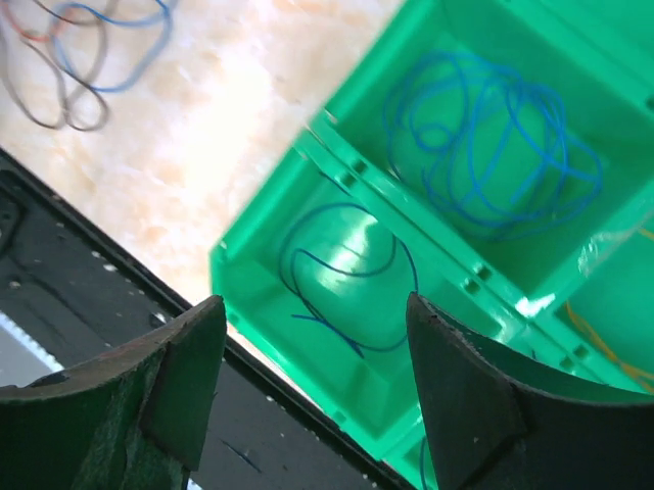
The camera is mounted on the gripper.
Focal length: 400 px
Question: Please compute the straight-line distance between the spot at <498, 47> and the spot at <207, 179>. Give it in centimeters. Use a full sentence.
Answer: The actual distance between the spot at <498, 47> and the spot at <207, 179> is close to 23.0 cm.

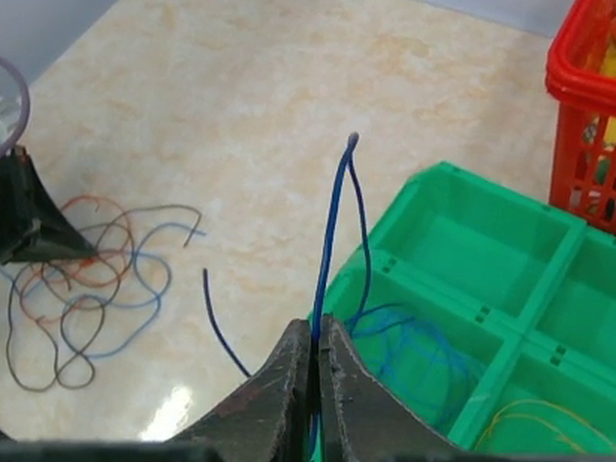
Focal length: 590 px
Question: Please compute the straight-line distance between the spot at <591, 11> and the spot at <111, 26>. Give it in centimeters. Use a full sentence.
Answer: The actual distance between the spot at <591, 11> and the spot at <111, 26> is close to 68.3 cm.

